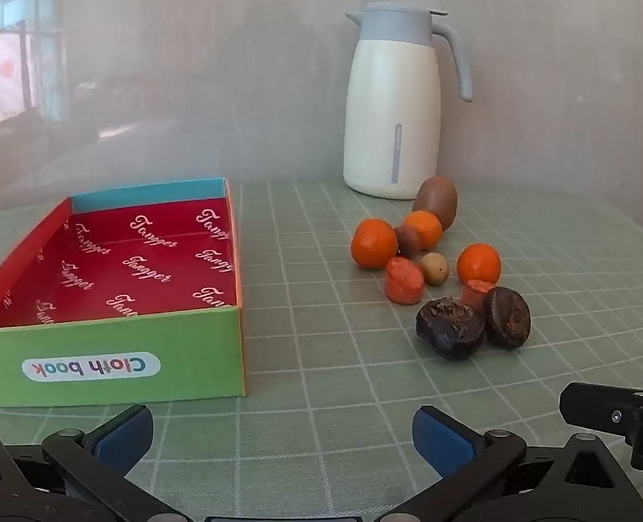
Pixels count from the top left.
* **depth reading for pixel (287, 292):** 11.8 inches.
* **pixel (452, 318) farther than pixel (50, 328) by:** 3.3 inches.
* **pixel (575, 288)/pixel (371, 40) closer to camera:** Pixel (575, 288).
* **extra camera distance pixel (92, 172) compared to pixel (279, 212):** 3.6 inches.
